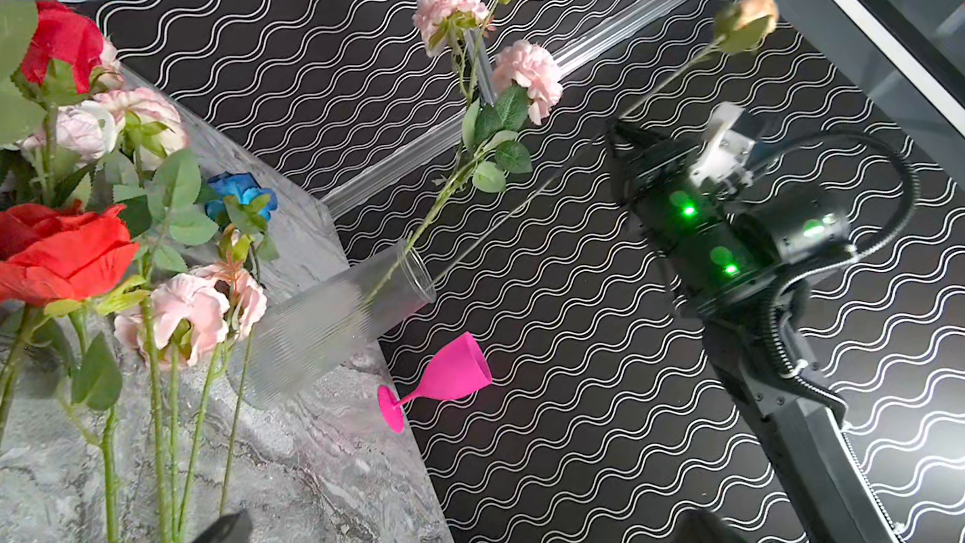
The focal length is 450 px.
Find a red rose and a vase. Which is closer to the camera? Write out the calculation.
Red rose: pixel (67, 253), depth ≈ 24.3 cm
Vase: pixel (360, 289), depth ≈ 44.2 cm
Compare the depths: 24.3 < 44.2
Closer to the camera: red rose
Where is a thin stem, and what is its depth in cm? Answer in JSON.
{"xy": [252, 335], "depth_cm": 43.4}
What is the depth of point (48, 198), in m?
0.279
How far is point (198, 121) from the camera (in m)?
0.613
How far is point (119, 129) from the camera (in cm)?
33.5
